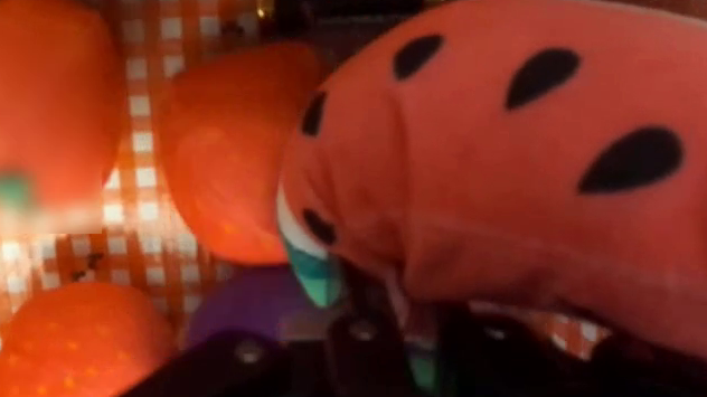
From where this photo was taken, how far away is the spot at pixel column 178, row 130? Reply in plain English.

The spot at pixel column 178, row 130 lies at roughly 0.196 meters from the camera.

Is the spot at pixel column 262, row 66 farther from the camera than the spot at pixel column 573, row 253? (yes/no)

Yes.

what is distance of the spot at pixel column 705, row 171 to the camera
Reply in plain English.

The depth of the spot at pixel column 705, row 171 is 0.109 meters.

